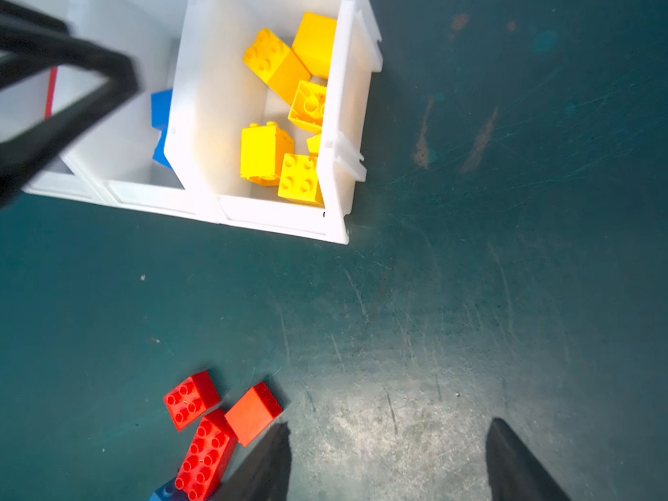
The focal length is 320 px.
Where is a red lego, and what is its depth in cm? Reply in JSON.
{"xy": [192, 398], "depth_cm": 29.2}
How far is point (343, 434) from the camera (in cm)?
27.4
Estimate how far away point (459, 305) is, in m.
0.257
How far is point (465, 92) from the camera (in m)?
0.264
